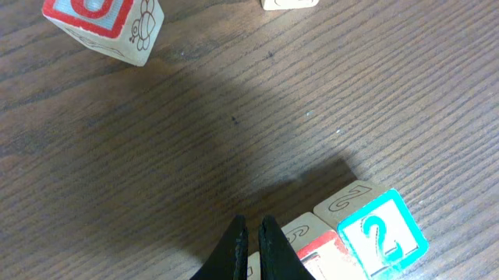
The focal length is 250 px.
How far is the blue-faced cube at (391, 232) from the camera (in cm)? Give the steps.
True span: about 2.8 cm
Opposite edges: (355, 256), (413, 219)
Span in the image = sqrt((413 - 355)^2 + (256 - 219)^2) = 69 px
Distance = focal length * true span / span in the image = 250 * 2.8 / 69 = 10.1 cm
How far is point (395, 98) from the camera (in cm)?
13.4
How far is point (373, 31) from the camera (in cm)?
13.5
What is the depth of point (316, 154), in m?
0.129
